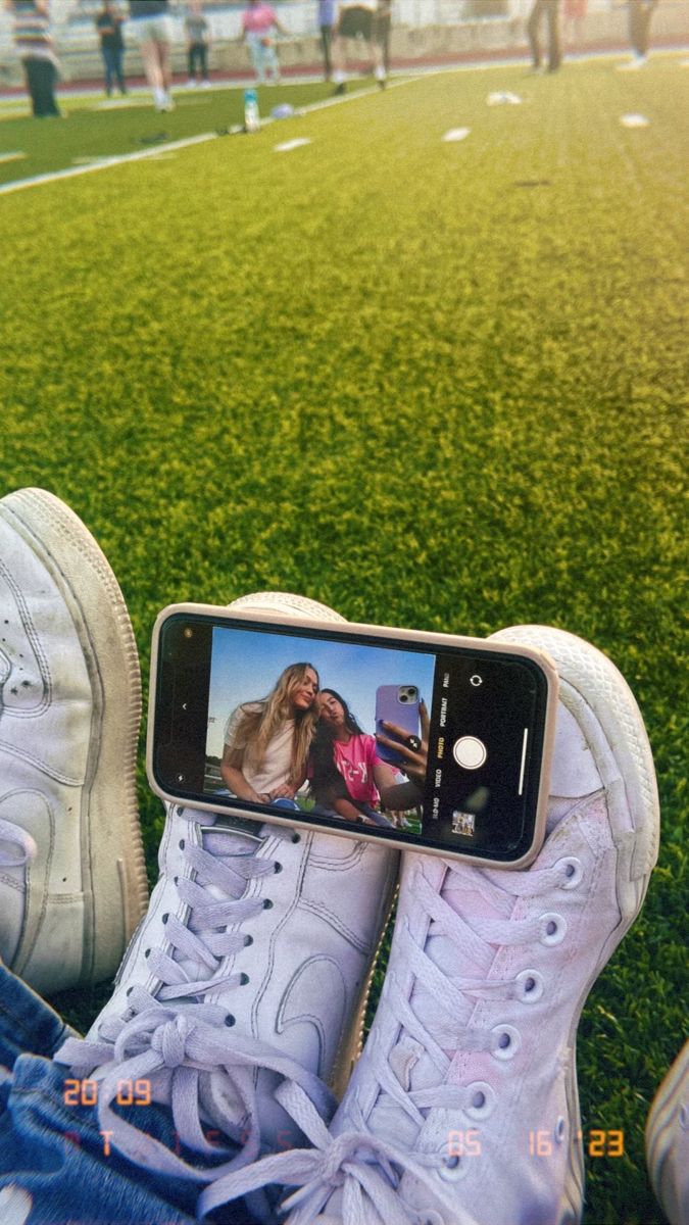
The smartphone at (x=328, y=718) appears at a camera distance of 47.1 centimeters.
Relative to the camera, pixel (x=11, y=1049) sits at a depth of 44.0 centimeters.
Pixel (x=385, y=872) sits 49.4 centimeters from the camera.
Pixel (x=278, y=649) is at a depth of 47.4 centimeters.
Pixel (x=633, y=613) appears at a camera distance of 62.2 centimeters.
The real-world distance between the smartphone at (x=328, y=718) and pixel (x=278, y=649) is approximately 3.2 centimeters.
